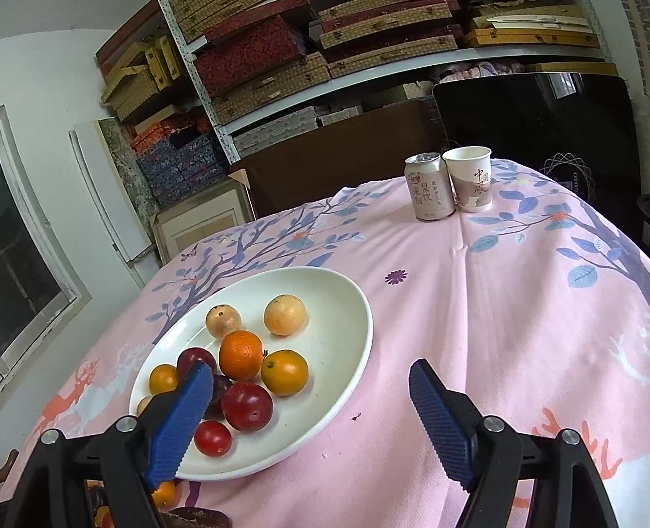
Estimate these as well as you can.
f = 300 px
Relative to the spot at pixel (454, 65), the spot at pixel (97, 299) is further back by 18.4 cm.
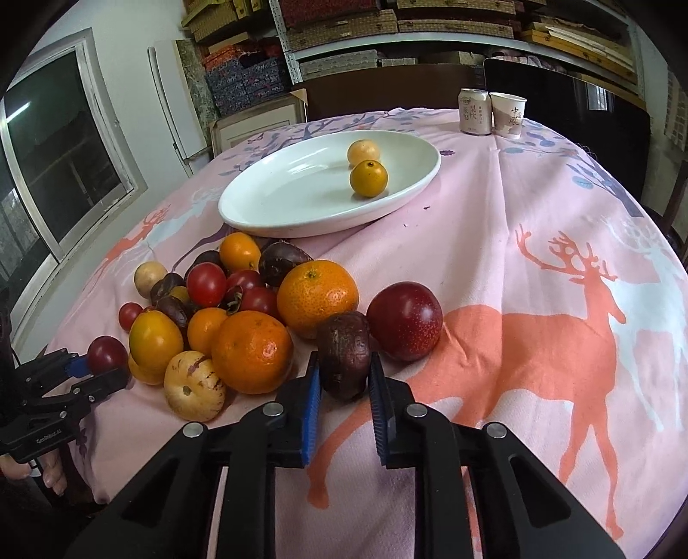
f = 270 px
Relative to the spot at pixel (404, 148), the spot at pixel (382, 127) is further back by 17.0 cm.
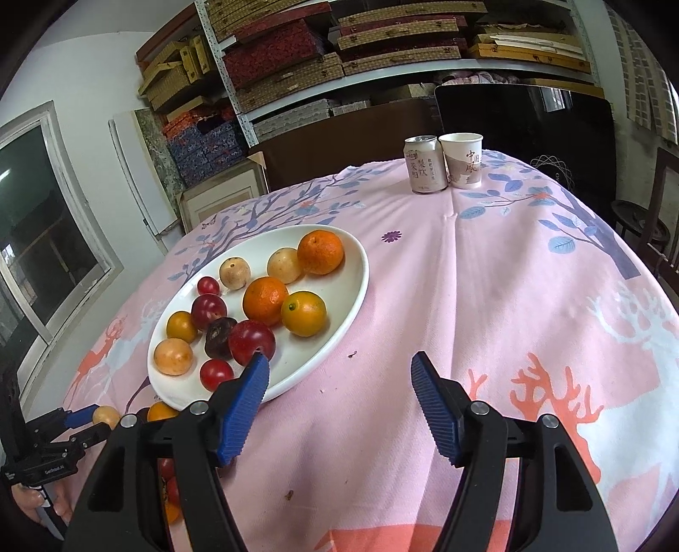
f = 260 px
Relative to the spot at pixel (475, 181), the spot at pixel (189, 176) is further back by 100.5 cm.
